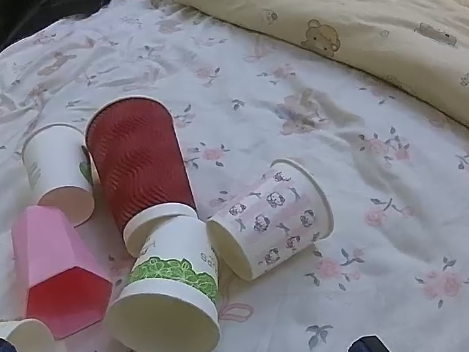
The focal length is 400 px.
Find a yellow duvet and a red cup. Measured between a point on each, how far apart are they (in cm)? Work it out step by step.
Yellow duvet: at (460, 8), depth ≈ 42.1 cm
Red cup: at (140, 165), depth ≈ 31.2 cm
Offset in the image plane ≈ 52.0 cm
Depth offset = 42.1 − 31.2 = 10.9 cm
Straight-line distance = √(offset in the image plane² + depth offset²) = √(52.0² + 10.9²) = 53.1 cm
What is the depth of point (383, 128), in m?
0.365
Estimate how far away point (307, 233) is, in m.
0.271
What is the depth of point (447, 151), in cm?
33.1
